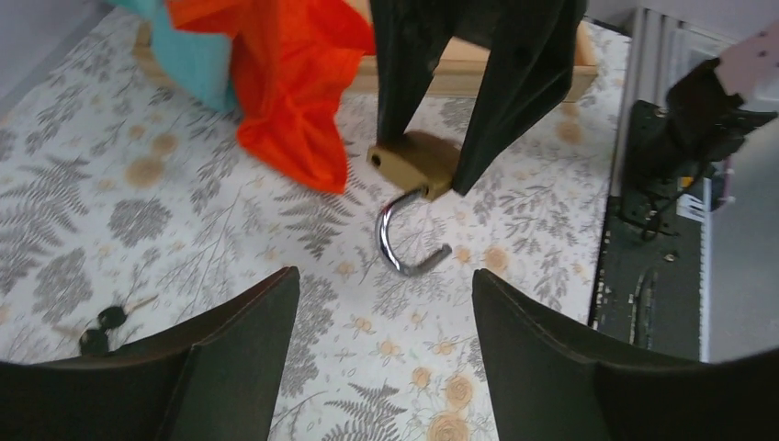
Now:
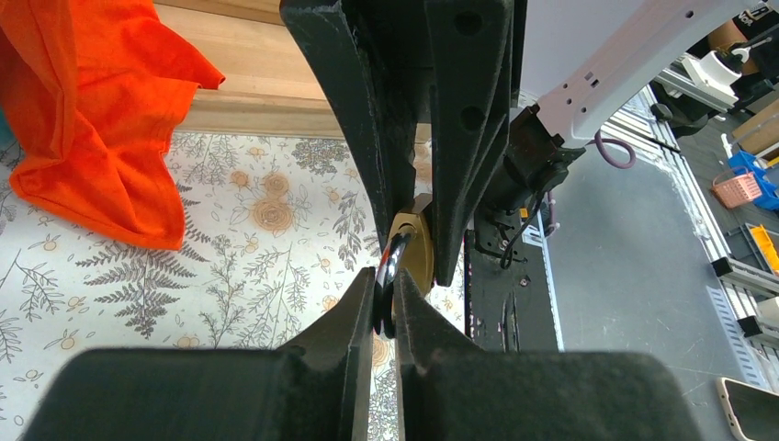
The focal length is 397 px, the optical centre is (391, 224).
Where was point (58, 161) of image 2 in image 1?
[264, 119]
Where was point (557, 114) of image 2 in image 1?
[741, 69]
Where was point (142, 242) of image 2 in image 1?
[317, 185]
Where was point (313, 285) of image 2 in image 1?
[448, 234]
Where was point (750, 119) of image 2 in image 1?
out of view
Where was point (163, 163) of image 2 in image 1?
[333, 121]
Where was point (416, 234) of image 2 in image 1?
moved
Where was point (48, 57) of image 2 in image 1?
[264, 44]
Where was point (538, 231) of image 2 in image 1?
[702, 204]
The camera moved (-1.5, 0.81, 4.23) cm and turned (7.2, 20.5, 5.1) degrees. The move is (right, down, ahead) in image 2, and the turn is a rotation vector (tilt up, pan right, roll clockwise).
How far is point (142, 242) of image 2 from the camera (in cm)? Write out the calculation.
Same point in image 1: (317, 185)
Lens distortion: small
Without the rotation = (317, 185) rotated by (-7.2, -20.5, -5.1) degrees = (151, 248)
Shift in x = 151 - 142 = 9 px, too small to triangulate
Depth ~ 34.5 cm
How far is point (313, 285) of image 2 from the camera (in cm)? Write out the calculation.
Same point in image 1: (448, 234)
Lens distortion: small
Without the rotation = (448, 234) rotated by (-7.2, -20.5, -5.1) degrees = (307, 287)
Shift in x = 307 - 313 = -6 px, too small to triangulate
Depth ~ 40.1 cm
